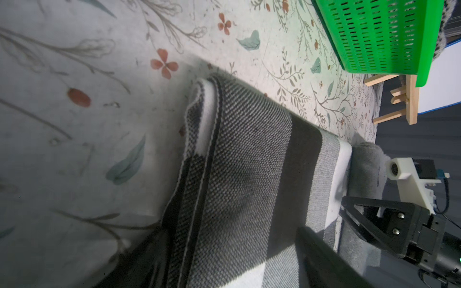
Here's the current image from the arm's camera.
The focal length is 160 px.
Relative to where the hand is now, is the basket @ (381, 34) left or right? Right
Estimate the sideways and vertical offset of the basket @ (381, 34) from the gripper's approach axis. 175 millimeters to the right and 109 millimeters up
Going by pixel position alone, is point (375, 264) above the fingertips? No
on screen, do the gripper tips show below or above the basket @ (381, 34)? Below
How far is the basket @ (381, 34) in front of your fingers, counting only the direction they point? 157 millimeters
